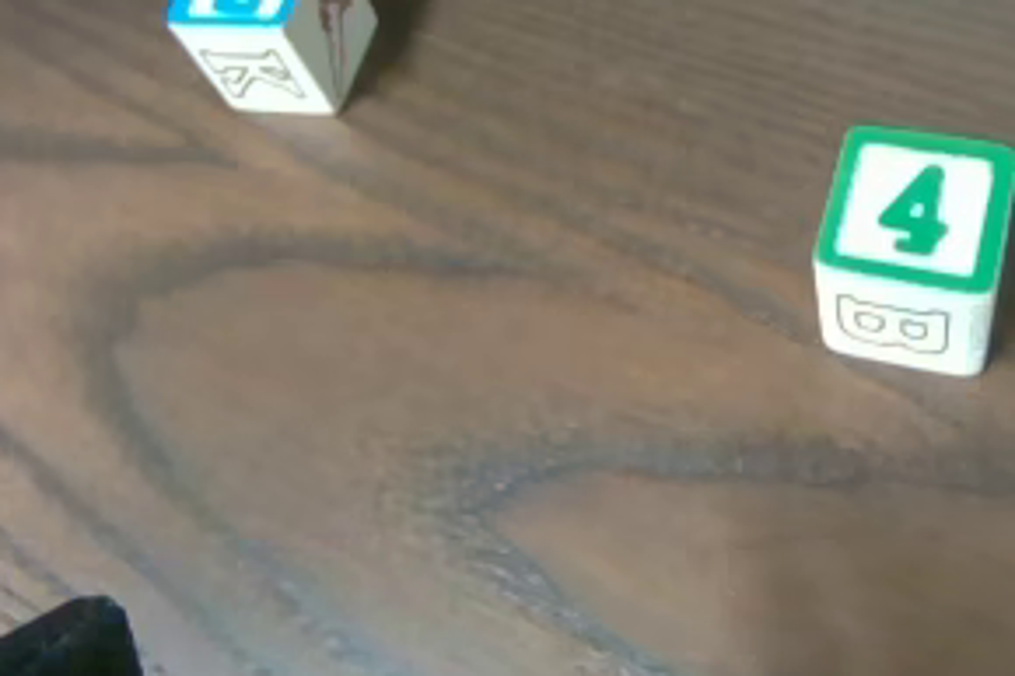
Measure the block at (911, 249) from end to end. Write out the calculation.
Actual size ~ 4.1 cm
Opposite edges: (892, 361), (931, 133)
Size in pixels = sqrt((931 - 892)**2 + (361 - 133)**2) = 231 px
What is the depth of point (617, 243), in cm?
23.0
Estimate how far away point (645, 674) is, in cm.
18.7
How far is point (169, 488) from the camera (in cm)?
21.9
